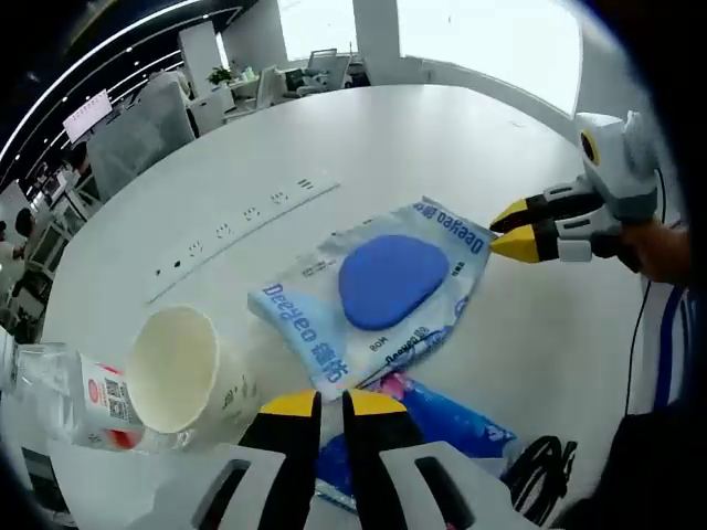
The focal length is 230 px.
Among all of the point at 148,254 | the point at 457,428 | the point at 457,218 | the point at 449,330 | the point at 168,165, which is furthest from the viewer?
the point at 168,165

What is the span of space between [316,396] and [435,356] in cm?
10.9

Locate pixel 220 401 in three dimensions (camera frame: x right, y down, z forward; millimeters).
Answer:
(-67, 65, 101)

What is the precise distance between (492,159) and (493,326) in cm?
29.6

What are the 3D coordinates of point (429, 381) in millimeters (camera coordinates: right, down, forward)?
(64, 77, 158)

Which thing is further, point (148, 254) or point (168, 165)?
point (168, 165)

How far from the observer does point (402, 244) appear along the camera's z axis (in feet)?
0.66

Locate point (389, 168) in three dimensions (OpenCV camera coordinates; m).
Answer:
(0.061, -0.154, 0.295)

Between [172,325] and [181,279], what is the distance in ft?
0.50

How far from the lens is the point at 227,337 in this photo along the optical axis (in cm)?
19.5

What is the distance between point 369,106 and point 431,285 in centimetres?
50.6

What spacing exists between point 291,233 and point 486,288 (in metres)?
0.21

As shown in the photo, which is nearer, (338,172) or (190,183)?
(338,172)

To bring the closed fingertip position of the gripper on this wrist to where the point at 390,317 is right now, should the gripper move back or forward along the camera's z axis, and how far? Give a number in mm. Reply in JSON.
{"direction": "forward", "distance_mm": 49}

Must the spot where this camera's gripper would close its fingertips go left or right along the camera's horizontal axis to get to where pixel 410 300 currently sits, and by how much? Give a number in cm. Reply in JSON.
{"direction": "right", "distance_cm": 5.4}

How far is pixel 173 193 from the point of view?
1.214ft

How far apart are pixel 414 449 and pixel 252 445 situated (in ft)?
0.18

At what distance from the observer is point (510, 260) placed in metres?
0.20

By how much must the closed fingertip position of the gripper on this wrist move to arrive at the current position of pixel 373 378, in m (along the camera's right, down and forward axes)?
(0.023, 0.019, 0.031)

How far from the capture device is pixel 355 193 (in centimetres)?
27.2

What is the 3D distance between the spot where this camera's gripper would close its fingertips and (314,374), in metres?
0.04

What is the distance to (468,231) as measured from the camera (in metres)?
0.21

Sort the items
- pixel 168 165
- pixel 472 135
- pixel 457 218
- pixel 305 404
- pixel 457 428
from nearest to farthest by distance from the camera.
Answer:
pixel 305 404 → pixel 457 428 → pixel 457 218 → pixel 472 135 → pixel 168 165

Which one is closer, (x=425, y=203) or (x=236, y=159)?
(x=425, y=203)

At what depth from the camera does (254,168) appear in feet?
1.14

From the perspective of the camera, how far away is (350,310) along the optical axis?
0.18 metres

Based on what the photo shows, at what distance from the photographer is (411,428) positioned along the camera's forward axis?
2.77 inches
